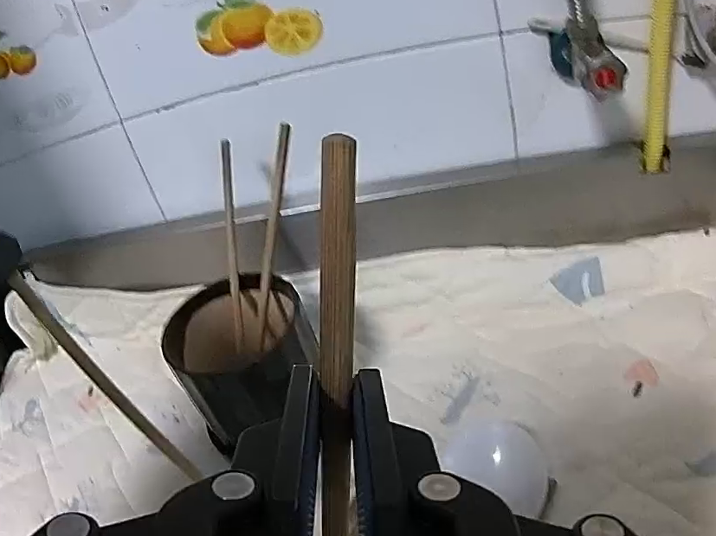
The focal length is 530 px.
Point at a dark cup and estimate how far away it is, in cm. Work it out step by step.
Position in the image: (239, 390)
Edges: (185, 389), (305, 318)
Span in pixels = √((305 - 185)² + (389 - 318)²) = 139 px
Physical span ≈ 9.2 cm
Distance from the camera = focal length × physical span / span in pixels = 530 × 9.2 / 139 = 35.1 cm
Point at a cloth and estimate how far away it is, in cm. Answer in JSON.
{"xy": [676, 374], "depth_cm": 32.1}
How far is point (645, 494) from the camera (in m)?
0.26
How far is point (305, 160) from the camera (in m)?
0.45
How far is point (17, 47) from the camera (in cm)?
40.5
